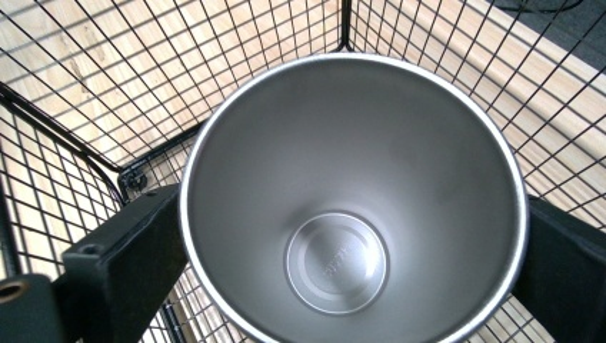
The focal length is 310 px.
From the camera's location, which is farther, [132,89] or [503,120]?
[132,89]

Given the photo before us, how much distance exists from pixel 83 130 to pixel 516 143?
1.066ft

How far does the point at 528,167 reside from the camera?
202 millimetres

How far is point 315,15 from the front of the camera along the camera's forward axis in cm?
28.6

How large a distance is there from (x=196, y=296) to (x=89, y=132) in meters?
0.164

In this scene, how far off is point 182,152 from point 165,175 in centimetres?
2.1

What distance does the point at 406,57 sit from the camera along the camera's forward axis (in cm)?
24.9

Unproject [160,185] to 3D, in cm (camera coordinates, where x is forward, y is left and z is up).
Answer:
(21.9, 10.0, -1.0)

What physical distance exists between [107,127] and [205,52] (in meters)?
0.104

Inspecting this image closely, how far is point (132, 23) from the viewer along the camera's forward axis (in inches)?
11.94

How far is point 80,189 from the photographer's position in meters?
0.223

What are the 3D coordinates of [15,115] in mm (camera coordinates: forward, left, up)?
(151, 140, 27)

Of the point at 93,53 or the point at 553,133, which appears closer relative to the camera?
the point at 553,133

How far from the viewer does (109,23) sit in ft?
1.006

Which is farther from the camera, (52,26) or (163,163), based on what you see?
(52,26)

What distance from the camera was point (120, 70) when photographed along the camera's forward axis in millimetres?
276

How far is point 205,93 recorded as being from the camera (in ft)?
0.840

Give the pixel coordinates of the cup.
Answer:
(352,199)
